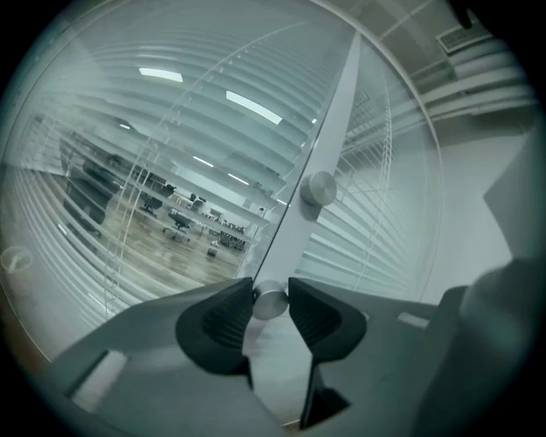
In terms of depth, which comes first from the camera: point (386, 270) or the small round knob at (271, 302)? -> the small round knob at (271, 302)
